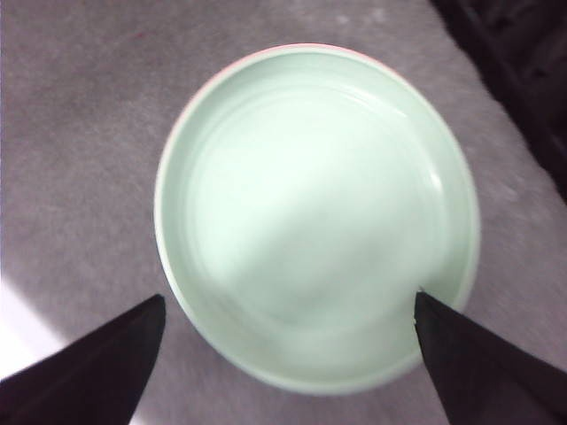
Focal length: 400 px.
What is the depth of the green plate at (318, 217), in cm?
24.6
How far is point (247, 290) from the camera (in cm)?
24.2
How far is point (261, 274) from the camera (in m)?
0.248
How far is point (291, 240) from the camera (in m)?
0.256
